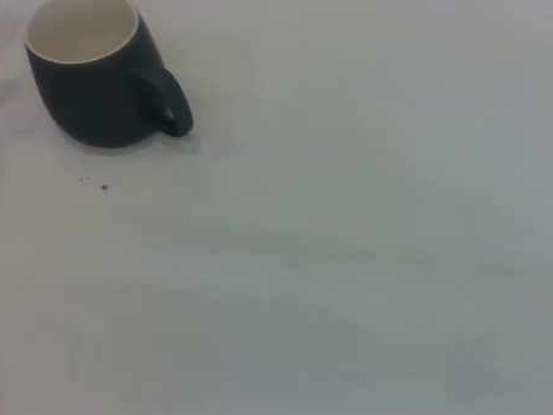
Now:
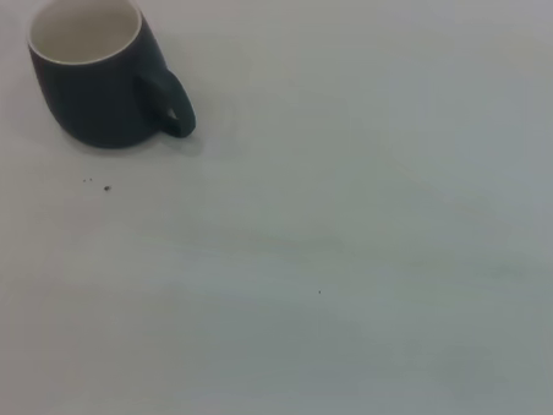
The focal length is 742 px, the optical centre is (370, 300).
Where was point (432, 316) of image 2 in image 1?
[431, 315]
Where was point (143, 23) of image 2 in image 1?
[140, 22]
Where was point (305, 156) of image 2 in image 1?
[303, 154]
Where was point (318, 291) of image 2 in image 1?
[316, 291]
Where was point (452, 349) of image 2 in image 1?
[450, 348]
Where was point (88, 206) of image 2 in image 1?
[86, 205]
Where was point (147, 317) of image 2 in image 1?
[145, 317]
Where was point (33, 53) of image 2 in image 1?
[30, 52]
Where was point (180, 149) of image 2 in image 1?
[177, 148]
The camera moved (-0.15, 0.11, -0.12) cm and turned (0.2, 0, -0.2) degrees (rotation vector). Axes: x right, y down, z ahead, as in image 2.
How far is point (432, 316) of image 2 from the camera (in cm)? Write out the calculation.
In image 1: (431, 315)
Lens distortion: small
Without the rotation = (431, 315) rotated by (-0.2, 0, 0.2) degrees = (431, 318)
Disparity in y = 318 - 316 = 2 px, too small to triangulate
Estimated depth ≈ 51.9 cm
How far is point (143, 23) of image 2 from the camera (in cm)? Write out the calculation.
In image 1: (140, 22)
Lens distortion: small
Without the rotation = (140, 22) rotated by (-0.2, 0, 0.2) degrees = (141, 24)
Disparity in x = 141 - 143 = -2 px, too small to triangulate
Estimated depth ≈ 51.9 cm
